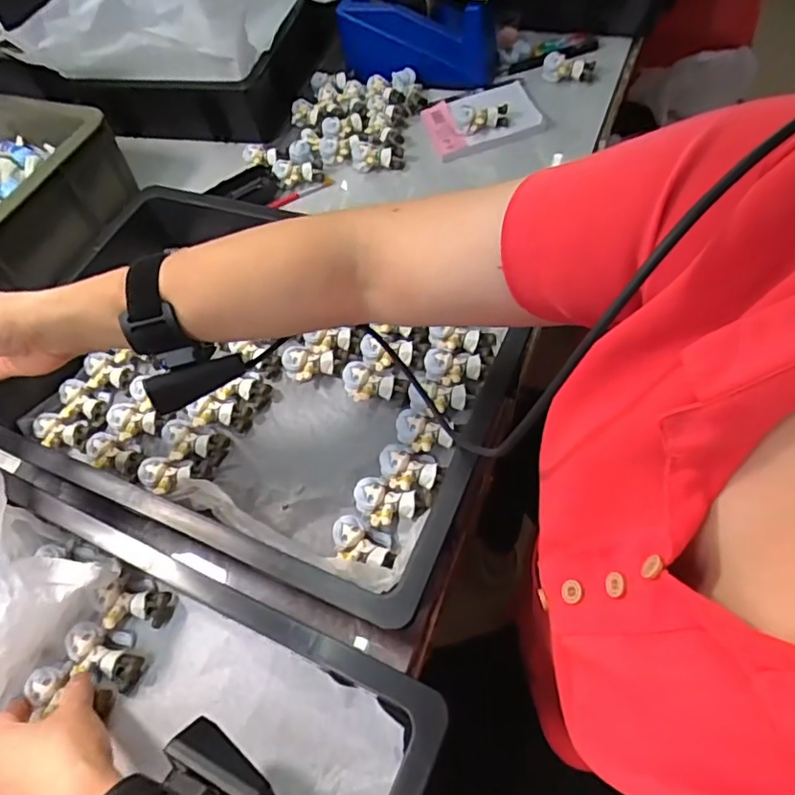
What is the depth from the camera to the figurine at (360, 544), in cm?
44.9
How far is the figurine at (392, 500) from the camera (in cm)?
46.3
